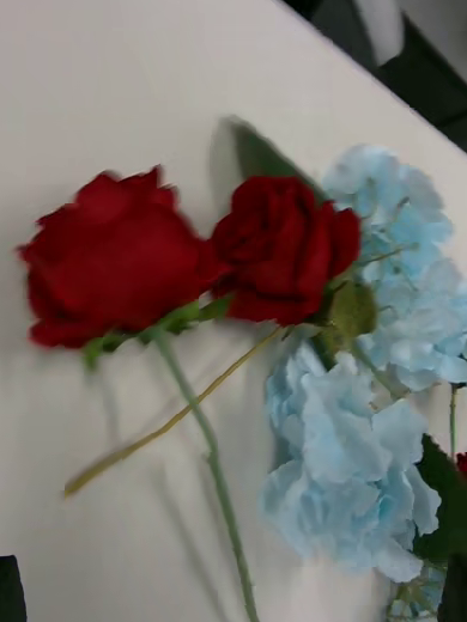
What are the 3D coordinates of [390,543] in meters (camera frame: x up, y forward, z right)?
(-0.131, 0.255, 0.089)

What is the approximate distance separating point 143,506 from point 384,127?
432mm

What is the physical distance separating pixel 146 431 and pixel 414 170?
0.833ft

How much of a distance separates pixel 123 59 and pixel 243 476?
0.844 ft

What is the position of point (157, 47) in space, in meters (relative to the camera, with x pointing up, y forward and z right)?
(0.160, 0.292, -0.046)

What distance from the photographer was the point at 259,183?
276 millimetres

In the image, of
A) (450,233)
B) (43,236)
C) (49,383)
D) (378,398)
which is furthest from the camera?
(378,398)

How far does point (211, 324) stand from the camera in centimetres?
28.9

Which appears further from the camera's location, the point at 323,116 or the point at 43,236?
the point at 323,116

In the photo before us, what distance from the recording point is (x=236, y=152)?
32.8 cm

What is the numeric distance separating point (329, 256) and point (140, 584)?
202 millimetres

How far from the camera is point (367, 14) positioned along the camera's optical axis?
200.9 centimetres

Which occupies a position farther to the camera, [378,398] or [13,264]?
[378,398]

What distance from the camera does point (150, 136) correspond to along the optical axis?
0.278 meters

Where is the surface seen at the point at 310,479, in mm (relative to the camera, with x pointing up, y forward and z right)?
(-97, 265, 44)

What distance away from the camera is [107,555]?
0.724 ft

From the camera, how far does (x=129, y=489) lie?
23.5 centimetres

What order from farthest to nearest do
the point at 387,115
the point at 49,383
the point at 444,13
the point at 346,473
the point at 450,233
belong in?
the point at 444,13, the point at 387,115, the point at 450,233, the point at 346,473, the point at 49,383

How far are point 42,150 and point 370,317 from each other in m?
0.211

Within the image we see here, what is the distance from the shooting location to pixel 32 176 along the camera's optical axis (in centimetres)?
22.7

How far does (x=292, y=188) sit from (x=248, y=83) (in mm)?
129

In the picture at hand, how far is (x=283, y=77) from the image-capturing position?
14.88 inches

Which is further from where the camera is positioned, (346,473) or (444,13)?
(444,13)
